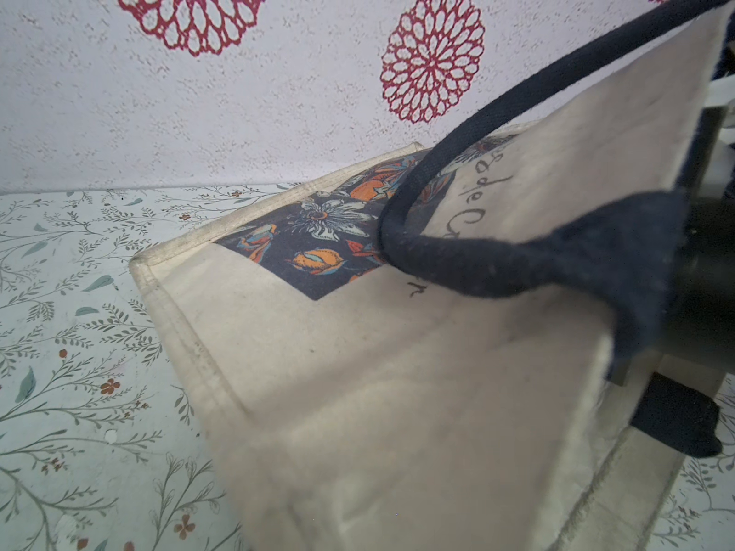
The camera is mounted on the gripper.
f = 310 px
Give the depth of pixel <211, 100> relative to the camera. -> It's about 17.3 in away.
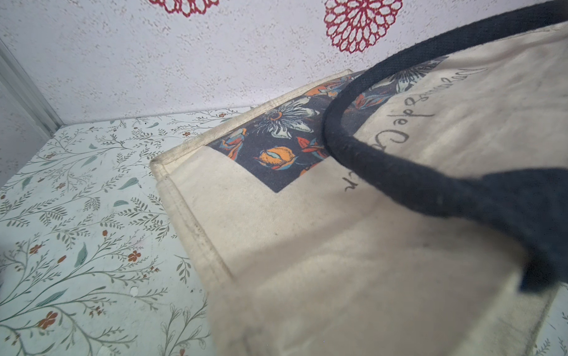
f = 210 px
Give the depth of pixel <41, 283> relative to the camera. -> It's about 8.7 in away.
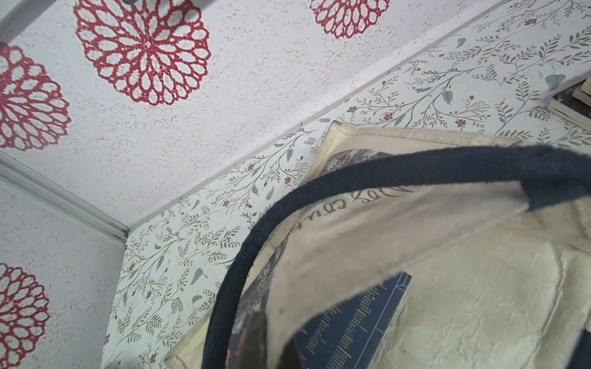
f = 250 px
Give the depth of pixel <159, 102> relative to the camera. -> It's about 18.2 in away.
